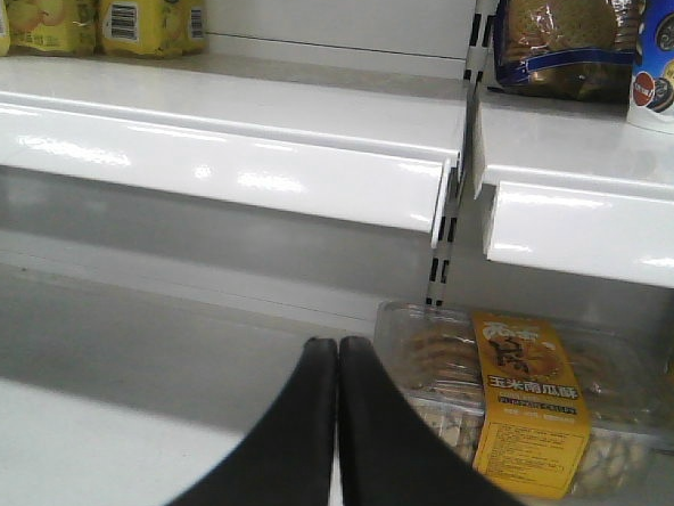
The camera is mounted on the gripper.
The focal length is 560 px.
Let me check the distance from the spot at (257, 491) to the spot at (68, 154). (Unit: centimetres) About 23.3 centimetres.
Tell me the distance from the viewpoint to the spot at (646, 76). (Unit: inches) About 12.3 inches.
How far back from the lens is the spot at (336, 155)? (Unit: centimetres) About 23.1 centimetres.
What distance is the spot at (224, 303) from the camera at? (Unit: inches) About 27.7 inches.
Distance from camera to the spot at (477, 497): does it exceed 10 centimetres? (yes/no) No.
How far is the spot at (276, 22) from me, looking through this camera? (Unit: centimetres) About 56.2 centimetres.
